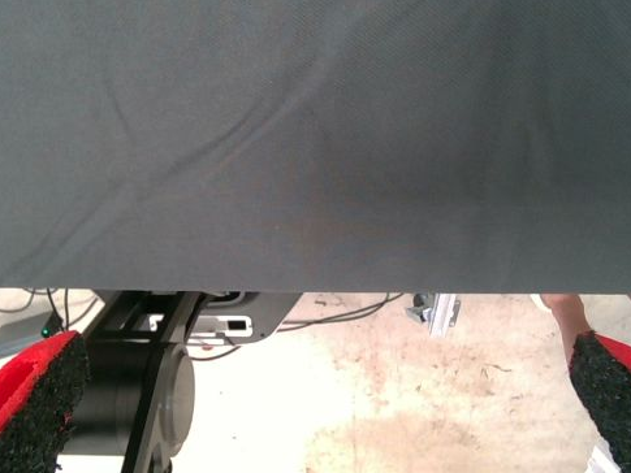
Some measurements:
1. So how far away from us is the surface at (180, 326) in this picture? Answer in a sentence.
It's roughly 68.3 cm from the lens.
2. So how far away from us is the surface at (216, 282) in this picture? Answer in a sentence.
It's roughly 23.9 cm from the lens.
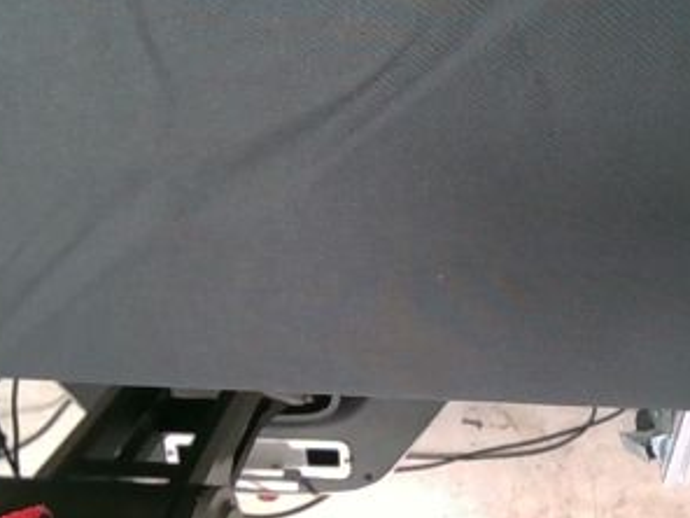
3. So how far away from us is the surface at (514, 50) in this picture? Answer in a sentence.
It's roughly 17.9 cm from the lens.
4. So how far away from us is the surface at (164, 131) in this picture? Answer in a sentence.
It's roughly 19.7 cm from the lens.
